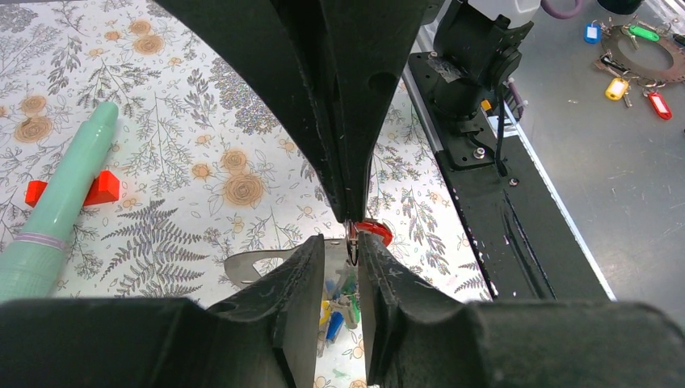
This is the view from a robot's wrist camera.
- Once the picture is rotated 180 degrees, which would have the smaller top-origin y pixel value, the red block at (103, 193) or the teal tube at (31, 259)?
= the teal tube
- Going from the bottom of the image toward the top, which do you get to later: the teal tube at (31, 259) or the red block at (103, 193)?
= the red block
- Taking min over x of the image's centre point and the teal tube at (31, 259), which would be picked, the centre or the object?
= the object
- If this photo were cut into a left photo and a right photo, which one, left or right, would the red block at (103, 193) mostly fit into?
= left
